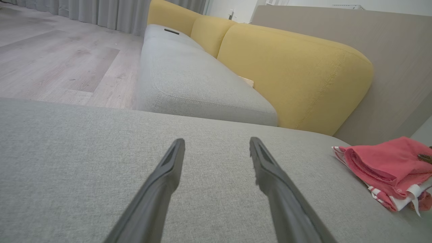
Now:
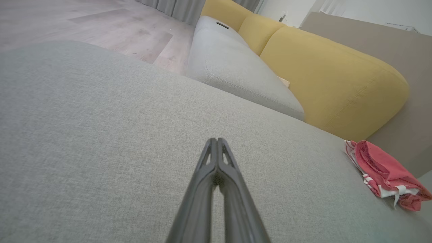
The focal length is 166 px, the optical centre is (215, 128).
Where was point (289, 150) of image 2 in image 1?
hidden
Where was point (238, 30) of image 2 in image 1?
[190, 34]
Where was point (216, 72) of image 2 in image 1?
[168, 89]
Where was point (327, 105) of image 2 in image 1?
[298, 100]
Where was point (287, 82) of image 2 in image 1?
[251, 81]
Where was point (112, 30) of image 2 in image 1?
[41, 57]
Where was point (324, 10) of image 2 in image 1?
[270, 2]
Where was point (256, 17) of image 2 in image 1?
[205, 18]
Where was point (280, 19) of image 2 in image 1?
[230, 17]
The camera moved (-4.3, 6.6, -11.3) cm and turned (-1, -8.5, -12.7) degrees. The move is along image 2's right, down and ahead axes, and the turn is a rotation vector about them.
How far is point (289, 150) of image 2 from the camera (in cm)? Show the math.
Same point in image 1: hidden, so can't triangulate
Depth ≈ 32.4 cm
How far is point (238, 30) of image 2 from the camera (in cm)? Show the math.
Same point in image 1: (190, 34)
Lens distortion: small
Without the rotation = (190, 34) rotated by (1, 8.5, 12.7) degrees = (236, 30)
Disparity in x = 236 - 238 = -2 px, too small to triangulate
Depth ≈ 253.6 cm
